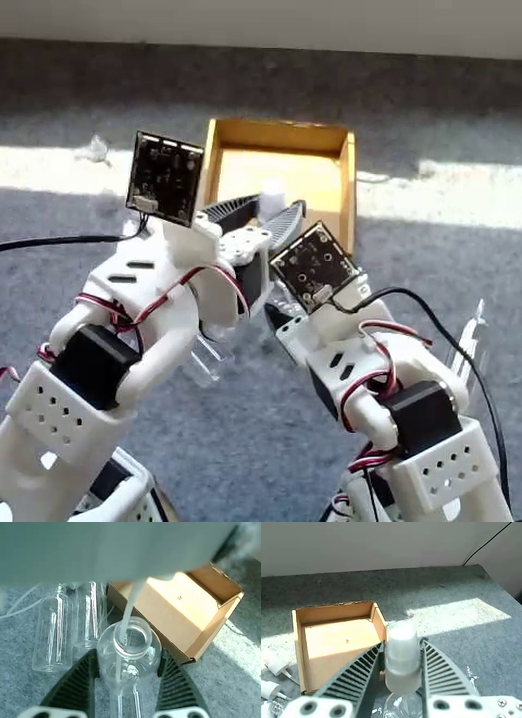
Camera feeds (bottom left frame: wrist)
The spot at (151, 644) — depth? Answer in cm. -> 11.6 cm.
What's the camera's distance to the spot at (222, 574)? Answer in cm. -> 29.5 cm.
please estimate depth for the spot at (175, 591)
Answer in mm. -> 309 mm.
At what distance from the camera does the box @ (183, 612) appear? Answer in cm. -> 29.6 cm.
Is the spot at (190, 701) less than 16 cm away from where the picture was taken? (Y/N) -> Y.
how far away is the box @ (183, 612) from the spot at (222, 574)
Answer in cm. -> 8.6 cm.
